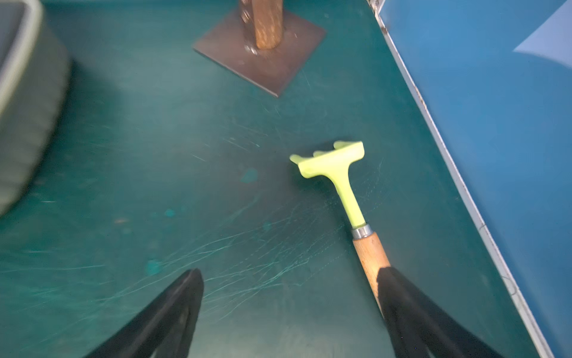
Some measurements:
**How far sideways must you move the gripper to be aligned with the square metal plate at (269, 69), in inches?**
Just about 1.0 inches left.

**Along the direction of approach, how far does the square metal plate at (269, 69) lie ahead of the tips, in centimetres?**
Approximately 25.2 centimetres.

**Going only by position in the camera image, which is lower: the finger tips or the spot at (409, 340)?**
The spot at (409, 340) is lower in the camera image.

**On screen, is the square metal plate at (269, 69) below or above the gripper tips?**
The square metal plate at (269, 69) appears above the gripper tips in the frame.

